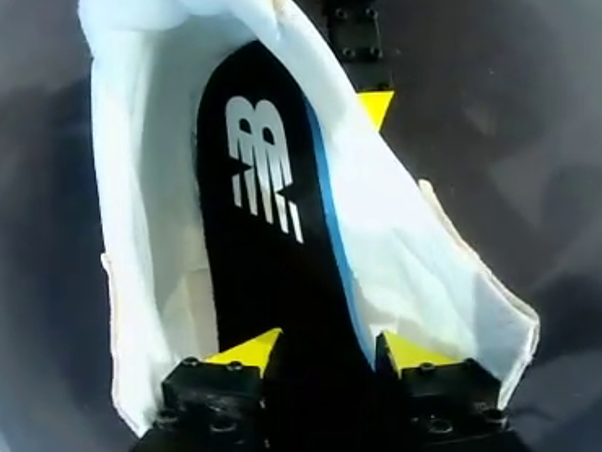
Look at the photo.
Prompt: How much further from the camera does the spot at (306, 155) appear to be than the spot at (91, 38) (cm)?
Response: 5.2 cm

Prompt: I'd like the distance from the camera to the black insole at (269, 173). Use cm.
Response: 12.8 cm

Prompt: What's the camera depth reading for the shoe at (139, 215) (cm)?
Response: 10.1 cm

Prompt: Not the pixel distance, the real one: how far is the black insole at (269, 173) from the spot at (108, 345) (cm)?
Response: 15.1 cm

